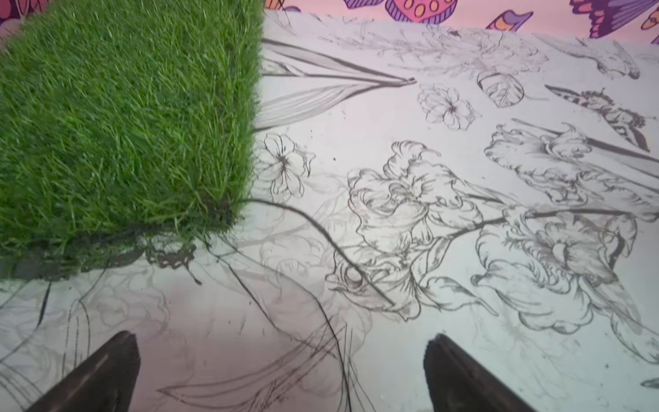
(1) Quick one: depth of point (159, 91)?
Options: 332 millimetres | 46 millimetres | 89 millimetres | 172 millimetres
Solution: 172 millimetres
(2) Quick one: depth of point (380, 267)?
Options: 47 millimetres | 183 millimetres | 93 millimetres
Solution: 183 millimetres
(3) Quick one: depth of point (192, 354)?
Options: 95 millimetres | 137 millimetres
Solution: 137 millimetres
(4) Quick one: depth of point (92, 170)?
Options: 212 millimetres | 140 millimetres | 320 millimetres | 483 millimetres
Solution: 140 millimetres
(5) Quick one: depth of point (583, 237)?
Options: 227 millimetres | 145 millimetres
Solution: 227 millimetres
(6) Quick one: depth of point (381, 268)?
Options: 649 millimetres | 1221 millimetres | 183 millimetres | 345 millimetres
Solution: 183 millimetres
